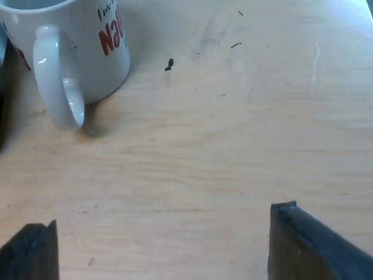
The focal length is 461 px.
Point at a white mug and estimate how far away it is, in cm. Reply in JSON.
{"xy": [64, 20], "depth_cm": 28.5}
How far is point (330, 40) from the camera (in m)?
0.360
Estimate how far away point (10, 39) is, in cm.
31.8
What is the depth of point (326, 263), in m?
0.084
